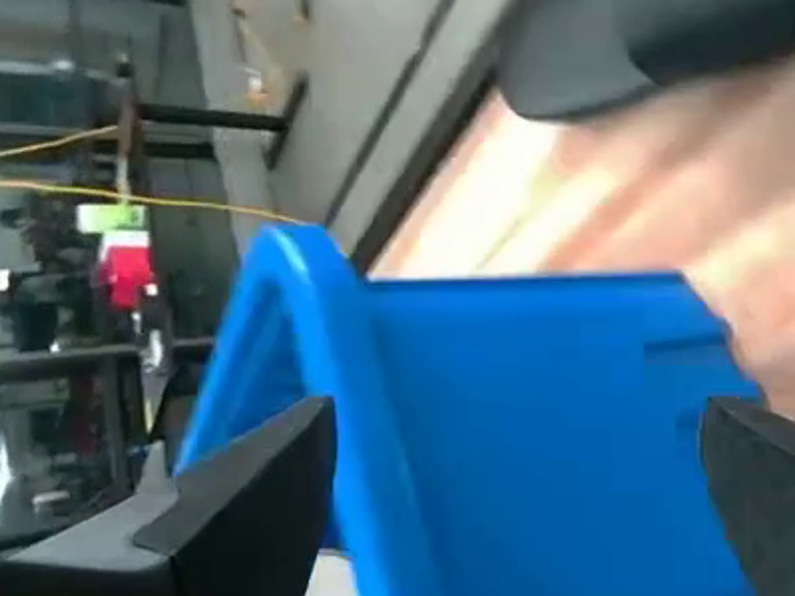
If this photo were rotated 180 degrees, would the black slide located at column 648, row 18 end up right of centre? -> No.
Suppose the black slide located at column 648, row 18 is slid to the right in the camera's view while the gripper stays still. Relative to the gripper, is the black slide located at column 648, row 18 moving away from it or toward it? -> Away from it.
